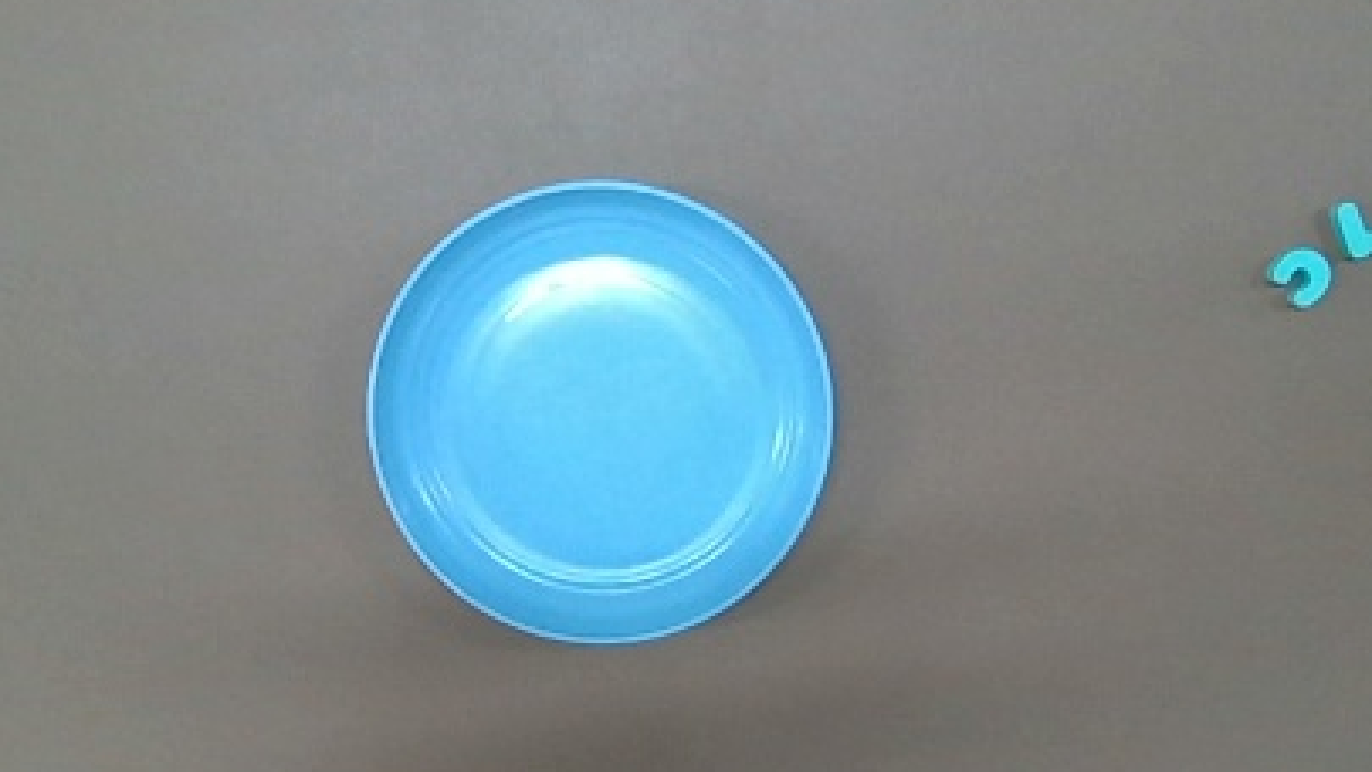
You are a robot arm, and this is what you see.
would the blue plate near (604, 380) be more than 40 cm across No
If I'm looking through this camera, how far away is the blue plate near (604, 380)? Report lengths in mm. Around 572 mm.
